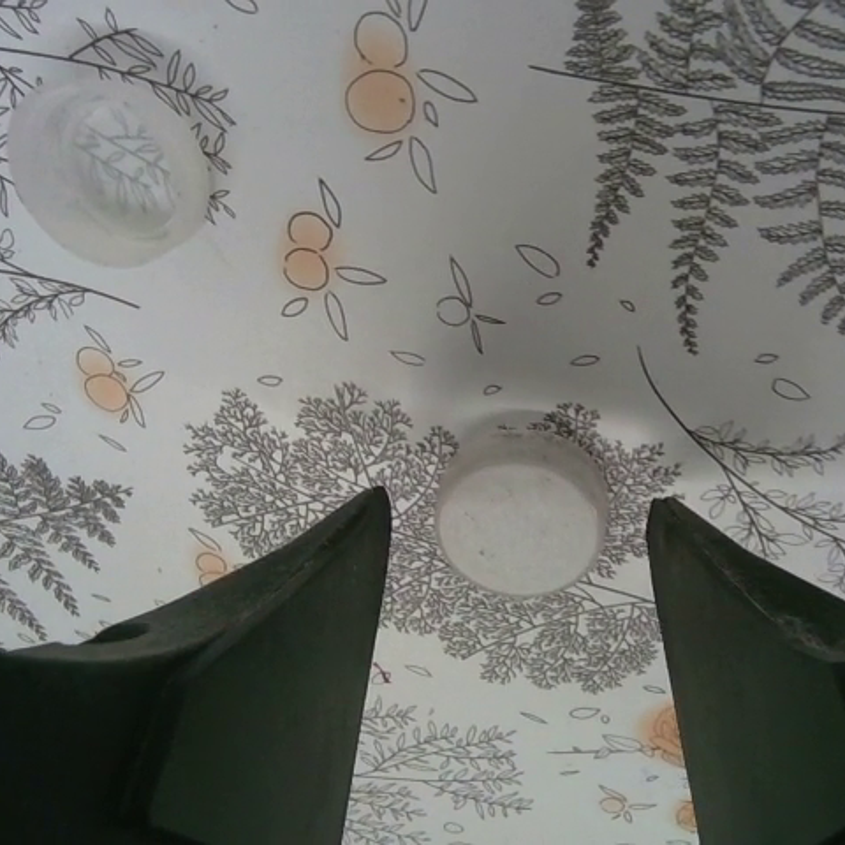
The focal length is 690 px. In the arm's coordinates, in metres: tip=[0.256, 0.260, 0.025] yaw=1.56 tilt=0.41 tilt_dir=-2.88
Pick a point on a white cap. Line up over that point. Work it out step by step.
White cap: at (523, 523)
Where the gripper would land: (518, 508)
Gap right in the image ≈ 0.002 m
Gap up in the image ≈ 0.000 m
Image right, in the arm's axes = (cos(yaw), sin(yaw)) = (cos(1.56), sin(1.56)) = (0.011, 1.000)
Image up, in the arm's axes = (-sin(yaw), cos(yaw)) = (-1.000, 0.011)
Move = gap right · image right + gap up · image up = 0.002 · (0.011, 1.000) + 0.000 · (-1.000, 0.011) = (0.000, 0.002) m
Goal = tip + move = (0.256, 0.260) + (0.000, 0.002) = (0.256, 0.262) m
Length of the move = √(0.000² + 0.002²) = 0.002 m
Already lined up (within 0.02 m)? 0.002 < 0.02, so yes
